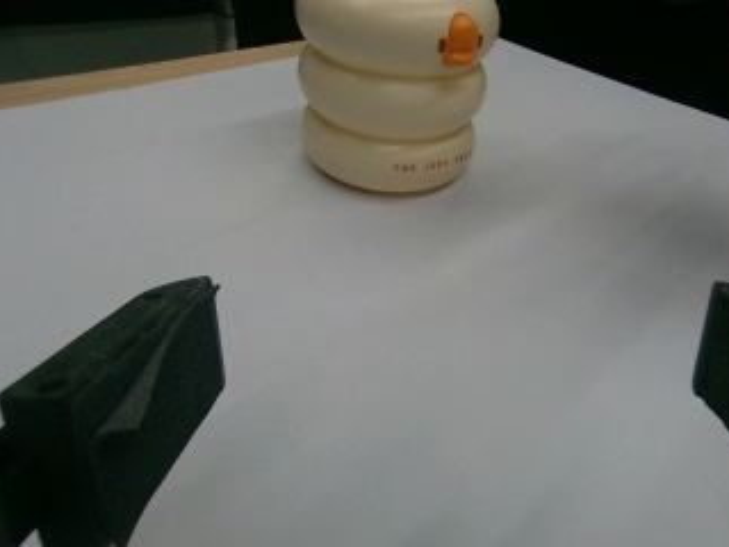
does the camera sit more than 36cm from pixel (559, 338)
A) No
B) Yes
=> A)
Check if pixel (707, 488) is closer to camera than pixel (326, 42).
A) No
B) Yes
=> B)
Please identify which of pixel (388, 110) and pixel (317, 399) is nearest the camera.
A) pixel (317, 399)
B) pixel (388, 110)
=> A)
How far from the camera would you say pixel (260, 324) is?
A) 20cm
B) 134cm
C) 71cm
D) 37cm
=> A)
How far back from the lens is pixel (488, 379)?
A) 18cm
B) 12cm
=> A)
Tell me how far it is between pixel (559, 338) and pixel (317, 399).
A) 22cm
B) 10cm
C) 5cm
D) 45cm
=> B)
